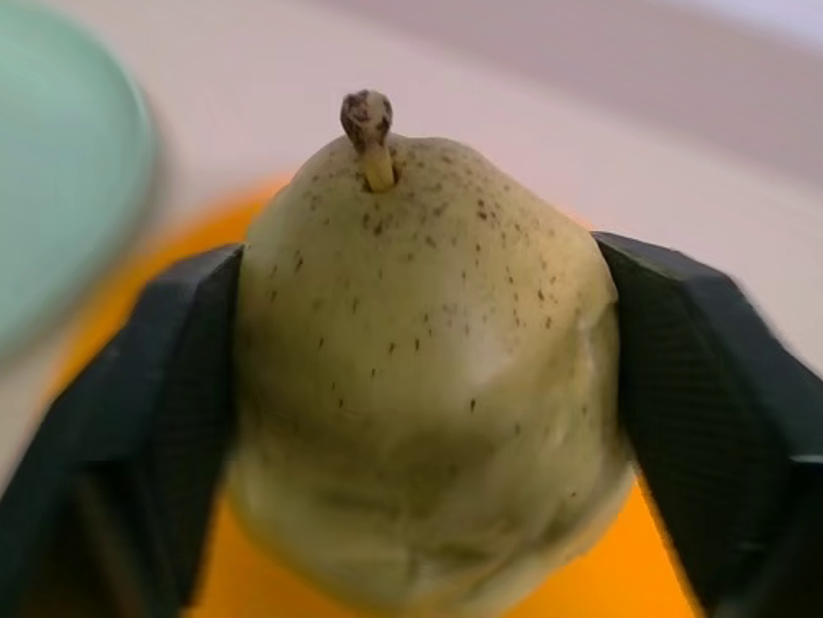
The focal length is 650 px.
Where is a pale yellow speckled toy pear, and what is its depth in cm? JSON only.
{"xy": [430, 461], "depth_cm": 7.3}
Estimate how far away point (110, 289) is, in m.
0.189
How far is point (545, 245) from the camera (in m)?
0.081
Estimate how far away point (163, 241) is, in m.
0.208
